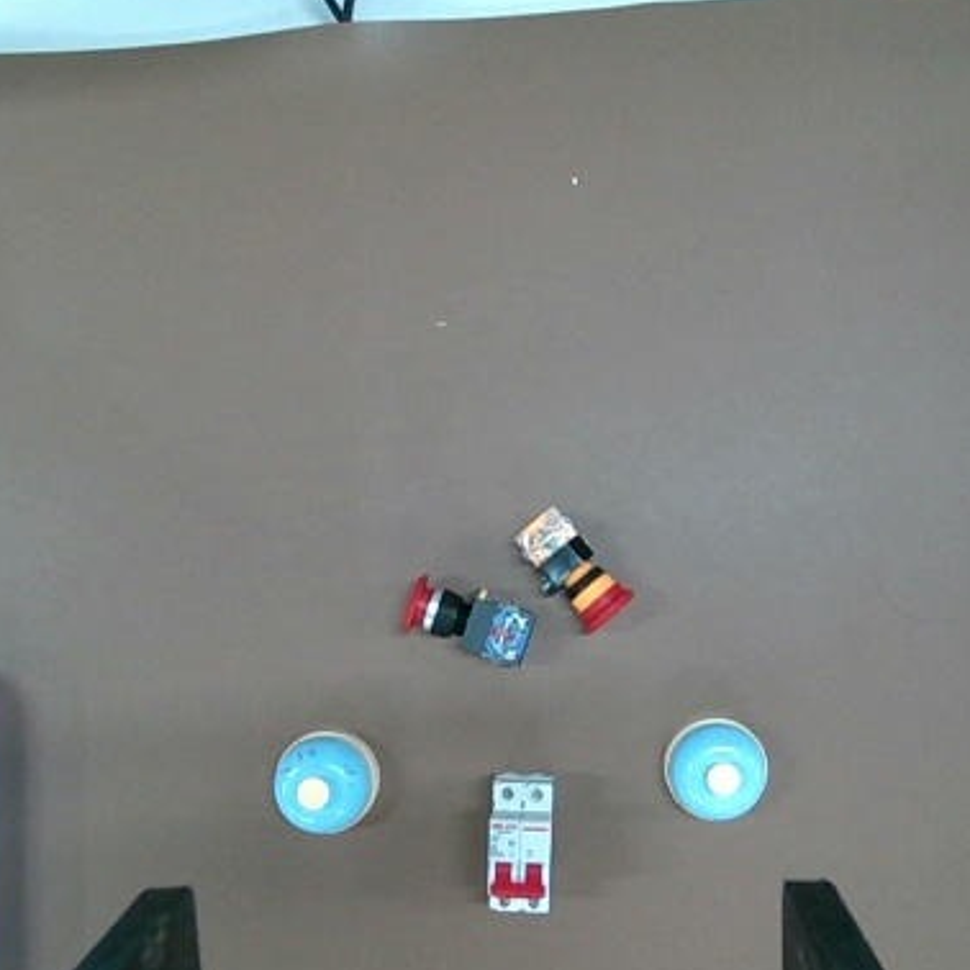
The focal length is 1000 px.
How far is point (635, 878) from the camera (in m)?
0.630
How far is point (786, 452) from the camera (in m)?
0.636
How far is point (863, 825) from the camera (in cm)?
62.8
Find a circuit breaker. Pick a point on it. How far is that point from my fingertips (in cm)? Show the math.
Where the fingertips would meet: pixel (489, 901), depth ~ 16.4 cm
Circuit breaker: pixel (524, 799), depth ~ 59.0 cm
Ahead = object depth - fingertip depth = 59.0 - 16.4 = 42.6 cm
Right of the fingertips ~ -0.7 cm
Down from the fingertips ~ 9.4 cm
Total distance = sqrt(ahead**2 + right**2 + down**2) = sqrt(42.6**2 + (-0.7)**2 + 9.4**2) = 43.6 cm
